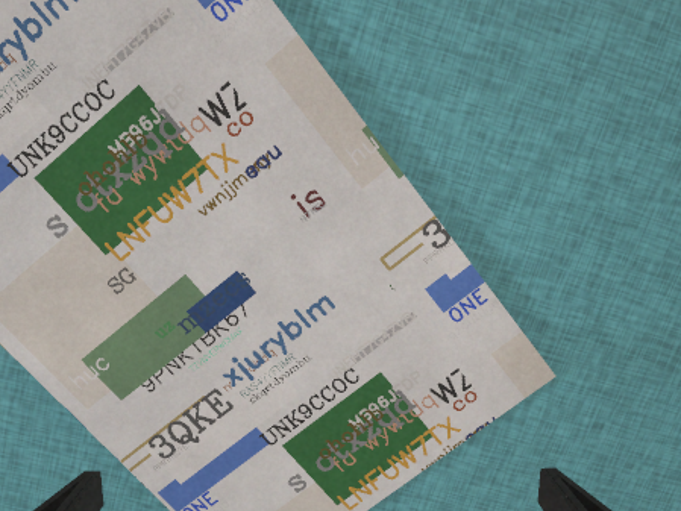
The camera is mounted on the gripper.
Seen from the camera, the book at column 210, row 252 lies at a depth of 0.186 metres.
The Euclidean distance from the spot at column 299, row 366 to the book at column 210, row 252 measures 0.060 metres.
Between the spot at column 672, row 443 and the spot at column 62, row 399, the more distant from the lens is the spot at column 672, row 443.
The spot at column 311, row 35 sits 0.187 metres from the camera.
